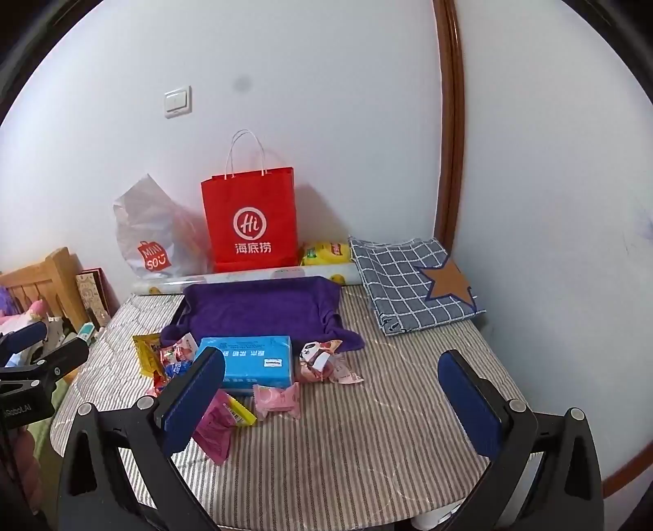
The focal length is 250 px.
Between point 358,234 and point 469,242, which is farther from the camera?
point 358,234

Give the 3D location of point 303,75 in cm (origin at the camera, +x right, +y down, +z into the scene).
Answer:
(-7.4, -53.9, 50.8)

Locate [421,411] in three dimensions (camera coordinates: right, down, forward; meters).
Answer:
(0.135, 0.200, 0.323)

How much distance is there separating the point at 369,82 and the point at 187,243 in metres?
0.658

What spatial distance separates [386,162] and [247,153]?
0.386 m

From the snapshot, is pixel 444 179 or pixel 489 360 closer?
pixel 489 360

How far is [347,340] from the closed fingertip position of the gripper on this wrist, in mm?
321

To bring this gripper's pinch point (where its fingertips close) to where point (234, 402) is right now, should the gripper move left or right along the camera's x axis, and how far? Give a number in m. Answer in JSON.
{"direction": "left", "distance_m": 0.132}

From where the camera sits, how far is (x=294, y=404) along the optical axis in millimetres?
317

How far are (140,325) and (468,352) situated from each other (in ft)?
2.383

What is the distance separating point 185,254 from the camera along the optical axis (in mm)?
573

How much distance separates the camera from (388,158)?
2.137 ft

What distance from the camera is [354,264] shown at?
2.088ft

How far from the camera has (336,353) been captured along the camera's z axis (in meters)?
0.433

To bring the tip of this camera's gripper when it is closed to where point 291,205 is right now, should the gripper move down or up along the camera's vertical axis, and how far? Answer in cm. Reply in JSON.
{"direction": "up", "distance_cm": 20.3}

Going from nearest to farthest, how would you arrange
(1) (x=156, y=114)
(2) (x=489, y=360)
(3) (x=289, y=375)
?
(3) (x=289, y=375) → (2) (x=489, y=360) → (1) (x=156, y=114)

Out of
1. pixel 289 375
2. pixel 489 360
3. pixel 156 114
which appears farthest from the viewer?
pixel 156 114

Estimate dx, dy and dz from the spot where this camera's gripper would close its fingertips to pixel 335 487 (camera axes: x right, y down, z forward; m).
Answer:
(0.003, 0.219, 0.100)

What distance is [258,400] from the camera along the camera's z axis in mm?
315

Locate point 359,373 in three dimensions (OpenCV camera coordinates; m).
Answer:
(0.046, 0.158, 0.397)

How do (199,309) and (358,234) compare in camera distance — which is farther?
(358,234)

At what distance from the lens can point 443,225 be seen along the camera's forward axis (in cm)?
73.9

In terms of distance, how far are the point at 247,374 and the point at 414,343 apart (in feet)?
1.001

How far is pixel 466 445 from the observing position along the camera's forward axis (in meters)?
0.262

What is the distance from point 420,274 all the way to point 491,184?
12.05 inches

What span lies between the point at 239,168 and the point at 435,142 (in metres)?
0.575

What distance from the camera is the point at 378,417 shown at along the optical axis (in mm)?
321
